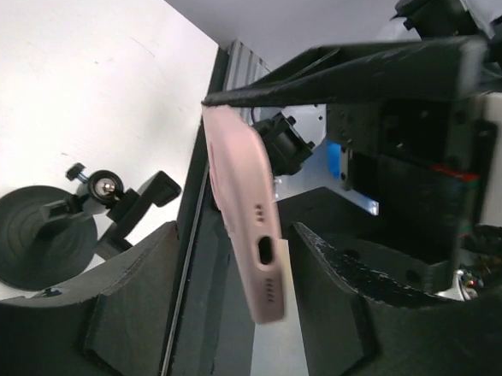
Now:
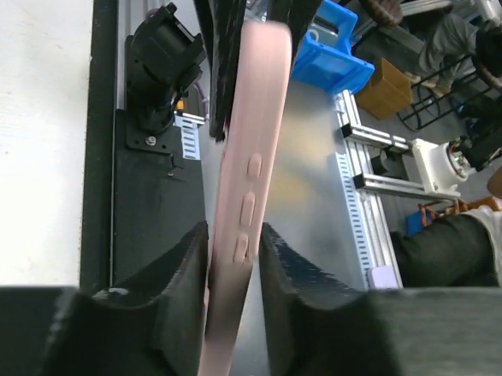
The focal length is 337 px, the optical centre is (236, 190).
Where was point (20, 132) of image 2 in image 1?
[139, 171]
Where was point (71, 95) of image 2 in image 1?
[180, 150]
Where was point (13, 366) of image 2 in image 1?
on the gripper
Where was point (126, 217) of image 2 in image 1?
[200, 268]
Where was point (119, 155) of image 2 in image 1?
[204, 212]
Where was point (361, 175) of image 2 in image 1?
hidden
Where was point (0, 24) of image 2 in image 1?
[144, 81]
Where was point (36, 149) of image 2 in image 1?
hidden
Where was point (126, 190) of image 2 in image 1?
[205, 243]
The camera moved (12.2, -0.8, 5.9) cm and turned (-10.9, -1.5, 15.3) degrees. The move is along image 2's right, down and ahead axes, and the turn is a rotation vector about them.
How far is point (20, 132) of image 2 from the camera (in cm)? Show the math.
Match in image 1: (139, 171)
Lens distortion: small
With the camera's turn undone = (139, 171) rotated by (10.9, 1.5, -15.3) degrees = (136, 132)
Parallax in x = 136 - 20 = 116 px
Pixels from centre = 136 - 236 = -100 px
Depth = (focal length * move right - pixels from centre * move ahead) / parallax = (337 * 12.2 - (-100) * 5.9) / 116 = (4111.4 - (-590)) / 116 = 4701.4 / 116 = 40.5 cm
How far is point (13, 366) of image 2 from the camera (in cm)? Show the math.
Match in image 1: it moves with the camera, so can't triangulate
Estimated depth ≈ 3.0 cm
